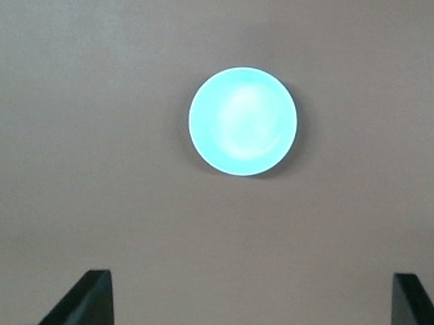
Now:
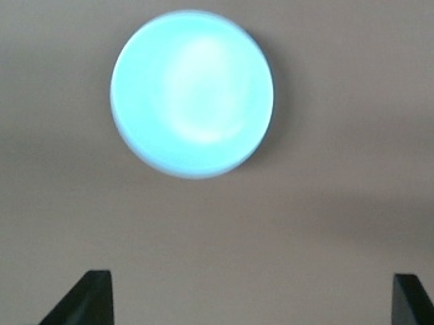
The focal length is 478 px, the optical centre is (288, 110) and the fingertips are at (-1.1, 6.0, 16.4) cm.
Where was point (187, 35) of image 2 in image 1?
[239, 83]
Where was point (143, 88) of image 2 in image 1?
[207, 118]
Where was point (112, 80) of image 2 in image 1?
[189, 112]
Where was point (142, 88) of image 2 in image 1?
[206, 118]
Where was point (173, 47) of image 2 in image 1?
[230, 91]
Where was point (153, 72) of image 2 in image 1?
[214, 108]
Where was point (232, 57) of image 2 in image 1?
[269, 98]
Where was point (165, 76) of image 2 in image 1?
[222, 111]
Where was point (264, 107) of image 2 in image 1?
[290, 132]
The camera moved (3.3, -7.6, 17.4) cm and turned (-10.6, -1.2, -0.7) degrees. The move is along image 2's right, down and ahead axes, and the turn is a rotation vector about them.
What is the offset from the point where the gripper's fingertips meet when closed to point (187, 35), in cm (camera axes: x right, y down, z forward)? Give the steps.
Match in image 1: (239, 83)
Lens distortion: small
Without the rotation = (239, 83) rotated by (10.6, 1.2, 0.7) degrees = (249, -8)
Disparity in x = 249 - 187 = 62 px
Pixels from centre = 249 - 288 = -39 px
Depth = (focal length * move right - pixels from centre * move ahead) / disparity = (478 * 3.3 - (-39) * 17.4) / 62 = (1577.4 - (-678.6)) / 62 = 2256 / 62 = 36.4 cm
Right of the camera = (x - centre x) * depth / focal length = (187 - 288) * 36.4 / 478 = -7.7 cm
Down from the camera = (y - centre y) * depth / focal length = (35 - 110) * 36.4 / 478 = -5.7 cm
Offset = (right, down, depth) - fingertips = (-7.7, -5.7, 36.4) - (-1.1, 6.0, 16.4) = (-6.6, -11.7, 20.0) cm
Would closing now pinch that exact spot? no
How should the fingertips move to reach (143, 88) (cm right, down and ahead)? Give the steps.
Match in image 1: (207, 118)
Lens distortion: small
Without the rotation = (207, 118) rotated by (10.6, 1.2, 0.7) degrees = (217, 28)
Disparity in x = 217 - 143 = 74 px
Pixels from centre = 217 - 288 = -71 px
Depth = (focal length * move right - pixels from centre * move ahead) / disparity = (478 * 3.3 - (-71) * 17.4) / 74 = (1577.4 - (-1235.4)) / 74 = 2812.8 / 74 = 38.0 cm
Right of the camera = (x - centre x) * depth / focal length = (143 - 288) * 38.0 / 478 = -11.5 cm
Down from the camera = (y - centre y) * depth / focal length = (88 - 110) * 38.0 / 478 = -1.7 cm
Offset = (right, down, depth) - fingertips = (-11.5, -1.7, 38.0) - (-1.1, 6.0, 16.4) = (-10.4, -7.7, 21.6) cm
Would closing now pinch that exact spot? no
